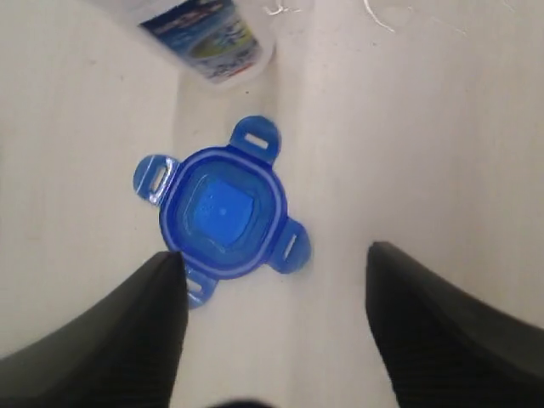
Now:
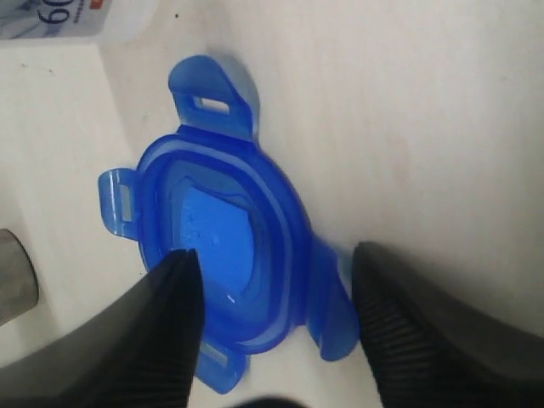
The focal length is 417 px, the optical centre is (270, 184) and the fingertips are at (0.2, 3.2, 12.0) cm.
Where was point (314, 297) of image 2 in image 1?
[278, 248]
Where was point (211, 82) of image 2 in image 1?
[264, 130]
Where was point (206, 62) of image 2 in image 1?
[266, 121]
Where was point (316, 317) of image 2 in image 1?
[279, 257]
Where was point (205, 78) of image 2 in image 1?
[261, 128]
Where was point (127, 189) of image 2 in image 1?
[163, 170]
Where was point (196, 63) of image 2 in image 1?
[260, 119]
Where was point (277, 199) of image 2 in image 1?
[280, 196]
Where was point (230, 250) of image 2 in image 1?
[231, 219]
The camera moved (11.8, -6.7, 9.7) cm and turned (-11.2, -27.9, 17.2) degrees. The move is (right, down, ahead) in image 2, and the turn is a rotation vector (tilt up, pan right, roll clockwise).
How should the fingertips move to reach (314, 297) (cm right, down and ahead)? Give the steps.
Same point in image 1: (278, 248)
Lens distortion: small
With the camera's turn undone = (278, 248) rotated by (11.2, 27.9, -17.2) degrees = (506, 129)
Parallax in x = 506 - 314 = 192 px
Pixels from centre = 506 - 270 = 236 px
Depth = (focal length * move right - pixels from centre * move ahead) / parallax = (417 * 11.8 - 236 * 9.7) / 192 = (4920.6 - 2289.2) / 192 = 2631.4 / 192 = 13.7 cm
Right of the camera = (x - centre x) * depth / focal length = (314 - 270) * 13.7 / 417 = 1.4 cm
Down from the camera = (y - centre y) * depth / focal length = (297 - 184) * 13.7 / 417 = 3.7 cm
Offset = (right, down, depth) - fingertips = (1.4, 3.7, 13.7) - (0.2, 3.2, 12.0) = (1.2, 0.5, 1.7) cm
If I closed now, would that point be between the fingertips? maybe
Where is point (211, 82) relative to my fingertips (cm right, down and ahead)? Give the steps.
Same point in image 1: (264, 130)
Lens distortion: small
With the camera's turn undone = (264, 130) rotated by (11.2, 27.9, -17.2) degrees = (452, 3)
Parallax in x = 452 - 211 = 241 px
Pixels from centre = 452 - 270 = 182 px
Depth = (focal length * move right - pixels from centre * move ahead) / parallax = (417 * 11.8 - 182 * 9.7) / 241 = (4920.6 - 1765.4) / 241 = 3155.2 / 241 = 13.1 cm
Right of the camera = (x - centre x) * depth / focal length = (211 - 270) * 13.1 / 417 = -1.9 cm
Down from the camera = (y - centre y) * depth / focal length = (82 - 184) * 13.1 / 417 = -3.2 cm
Offset = (right, down, depth) - fingertips = (-1.9, -3.2, 13.1) - (0.2, 3.2, 12.0) = (-2.1, -6.4, 1.1) cm
If I closed now, would that point be between the fingertips? no
